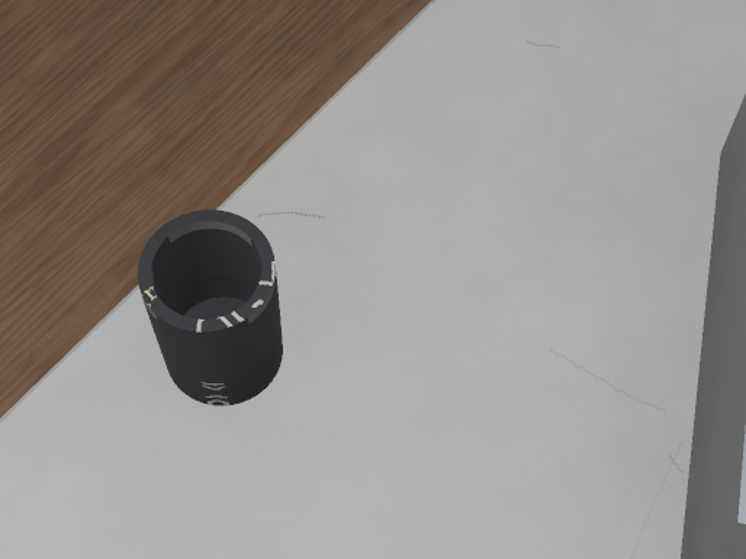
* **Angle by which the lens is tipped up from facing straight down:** 28°
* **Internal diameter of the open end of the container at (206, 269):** 1 inch
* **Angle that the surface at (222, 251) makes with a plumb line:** 1°
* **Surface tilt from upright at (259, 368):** 1°
